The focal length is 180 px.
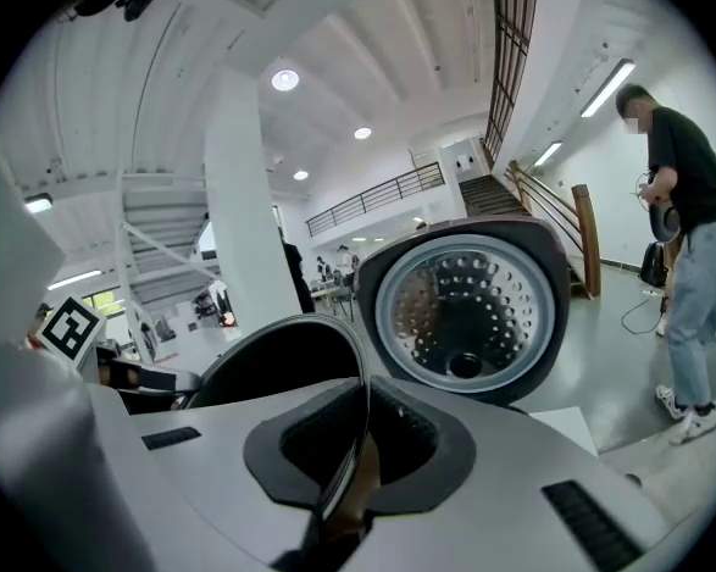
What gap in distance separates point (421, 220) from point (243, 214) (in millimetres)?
5464

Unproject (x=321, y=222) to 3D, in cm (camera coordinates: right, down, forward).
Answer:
(-142.5, -246.0, 684.5)

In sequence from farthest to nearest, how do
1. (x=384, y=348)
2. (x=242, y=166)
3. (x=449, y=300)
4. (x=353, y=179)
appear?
(x=353, y=179), (x=242, y=166), (x=384, y=348), (x=449, y=300)

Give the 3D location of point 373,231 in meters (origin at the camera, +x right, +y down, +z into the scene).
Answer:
(0.531, -1.860, 6.030)

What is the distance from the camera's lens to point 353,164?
5579mm

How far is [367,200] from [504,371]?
21.227ft

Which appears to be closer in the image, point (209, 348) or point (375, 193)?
point (209, 348)

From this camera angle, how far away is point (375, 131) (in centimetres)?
483.0

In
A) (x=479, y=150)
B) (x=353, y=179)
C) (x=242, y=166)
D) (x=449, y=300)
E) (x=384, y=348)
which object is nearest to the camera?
(x=449, y=300)

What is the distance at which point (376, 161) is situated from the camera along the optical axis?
5311 mm

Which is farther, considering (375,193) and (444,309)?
(375,193)

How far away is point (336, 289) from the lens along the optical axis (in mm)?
2959

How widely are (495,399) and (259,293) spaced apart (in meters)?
0.830

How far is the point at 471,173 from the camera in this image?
174.37 inches

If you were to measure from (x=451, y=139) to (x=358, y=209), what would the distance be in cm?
378.9

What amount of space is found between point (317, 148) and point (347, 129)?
1.151 meters

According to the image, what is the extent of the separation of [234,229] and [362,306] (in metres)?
0.719

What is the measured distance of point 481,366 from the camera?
216 millimetres

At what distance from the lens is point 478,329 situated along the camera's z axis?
205 mm

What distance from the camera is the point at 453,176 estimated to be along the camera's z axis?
177.6cm

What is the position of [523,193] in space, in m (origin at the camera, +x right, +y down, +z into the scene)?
(3.215, -1.834, 2.571)

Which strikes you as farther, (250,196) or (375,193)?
(375,193)

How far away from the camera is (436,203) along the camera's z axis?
194.90 inches
